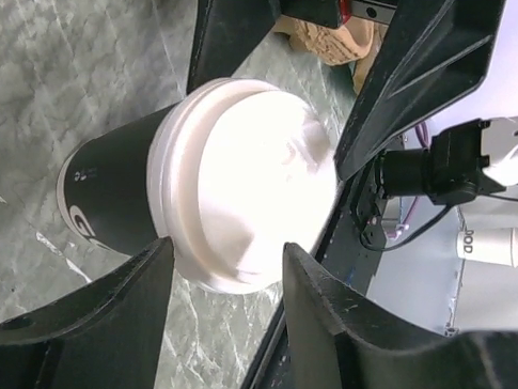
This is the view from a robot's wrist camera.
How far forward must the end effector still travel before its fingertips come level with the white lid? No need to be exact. 26 millimetres
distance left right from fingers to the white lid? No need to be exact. Right: 8 millimetres
